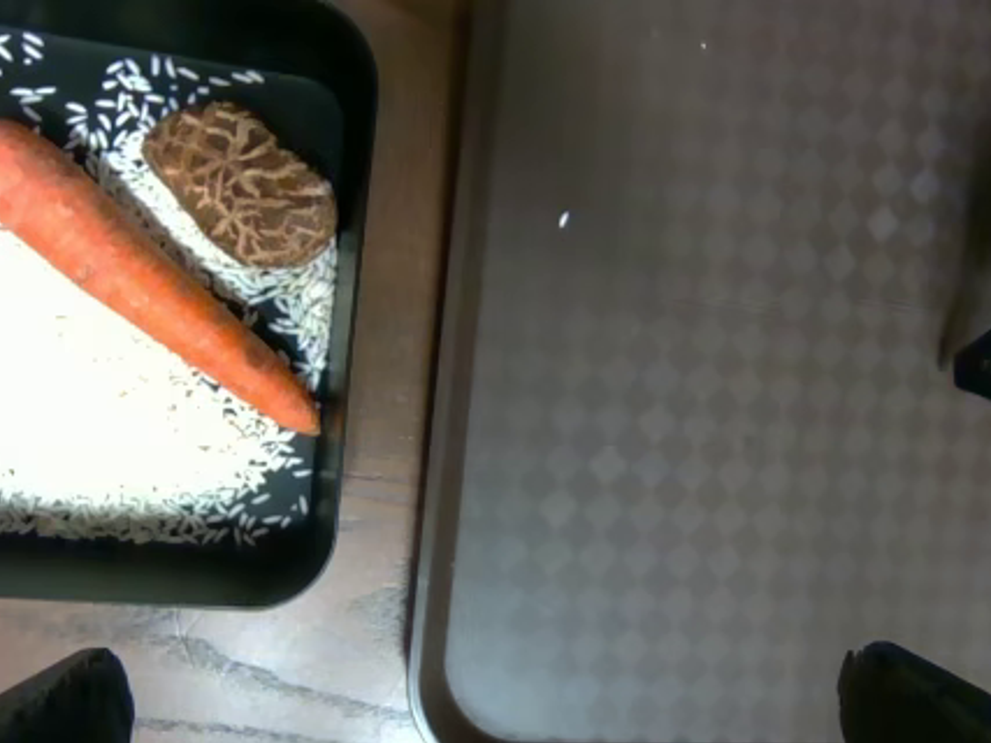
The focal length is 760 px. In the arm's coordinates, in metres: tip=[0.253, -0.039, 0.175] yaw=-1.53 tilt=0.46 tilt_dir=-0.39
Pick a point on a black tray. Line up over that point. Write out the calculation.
Black tray: pixel (288, 38)
Spot straight below the gripper: (383, 491)
Error right in the picture ≈ -0.033 m
Error up in the picture ≈ 0.152 m
Picture right, in the arm's axes = (cos(yaw), sin(yaw)) = (cos(-1.53), sin(-1.53)) = (0.041, -0.999)
Picture up, in the arm's axes = (-sin(yaw), cos(yaw)) = (0.999, 0.041)
Move = error right × picture right + error up × picture up = -0.033 × (0.041, -0.999) + 0.152 × (0.999, 0.041) = (0.150, 0.039) m
New position = tip + move = (0.253, -0.039) + (0.150, 0.039) = (0.403, 0.000) m
Length of the move = √(0.150² + 0.039²) = 0.155 m
Already lined up (within 0.02 m)? 0.155 ≥ 0.02, so no
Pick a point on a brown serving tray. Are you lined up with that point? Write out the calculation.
Brown serving tray: pixel (732, 500)
Spot straight below the gripper: (383, 491)
Error right in the picture ≈ 0.137 m
Error up in the picture ≈ -0.006 m
Picture right, in the arm's axes = (cos(yaw), sin(yaw)) = (cos(-1.53), sin(-1.53)) = (0.041, -0.999)
Picture up, in the arm's axes = (-sin(yaw), cos(yaw)) = (0.999, 0.041)
Move = error right × picture right + error up × picture up = 0.137 × (0.041, -0.999) + (-0.006) × (0.999, 0.041) = (0.000, -0.137) m
New position = tip + move = (0.253, -0.039) + (0.000, -0.137) = (0.253, -0.176) m
Length of the move = √(0.000² + (-0.137)²) = 0.137 m
Lined up (within 0.02 m)? 0.137 ≥ 0.02, so no
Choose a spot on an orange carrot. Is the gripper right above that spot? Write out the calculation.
Orange carrot: pixel (31, 186)
Spot straight below the gripper: (383, 491)
Error right in the picture ≈ -0.106 m
Error up in the picture ≈ 0.096 m
Picture right, in the arm's axes = (cos(yaw), sin(yaw)) = (cos(-1.53), sin(-1.53)) = (0.041, -0.999)
Picture up, in the arm's axes = (-sin(yaw), cos(yaw)) = (0.999, 0.041)
Move = error right × picture right + error up × picture up = -0.106 × (0.041, -0.999) + 0.096 × (0.999, 0.041) = (0.092, 0.110) m
New position = tip + move = (0.253, -0.039) + (0.092, 0.110) = (0.345, 0.071) m
Length of the move = √(0.092² + 0.110²) = 0.143 m
Lined up (within 0.02 m)? 0.143 ≥ 0.02, so no
